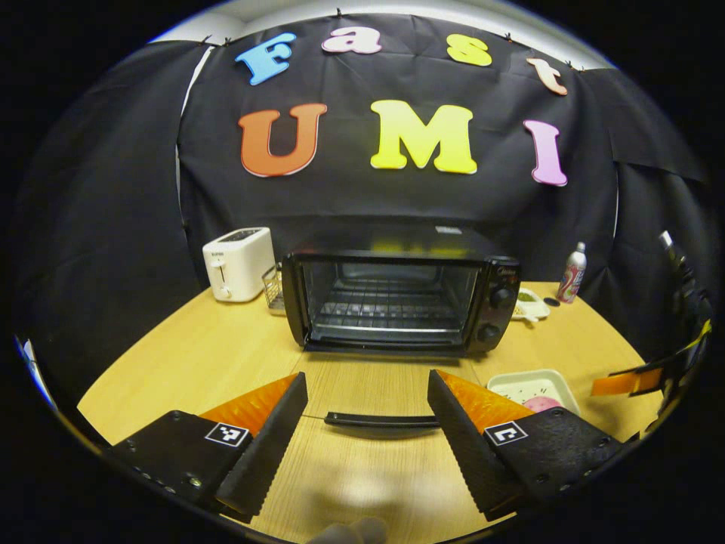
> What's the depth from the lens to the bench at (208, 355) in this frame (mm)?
That's 342 mm.
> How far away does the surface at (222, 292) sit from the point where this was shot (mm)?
Looks like 499 mm.
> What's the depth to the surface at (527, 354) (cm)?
32.9 cm.
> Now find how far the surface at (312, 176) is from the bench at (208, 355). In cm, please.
Straight line: 61.4 cm.
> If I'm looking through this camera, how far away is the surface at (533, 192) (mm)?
Close to 622 mm.
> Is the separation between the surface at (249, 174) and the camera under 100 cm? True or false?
True.
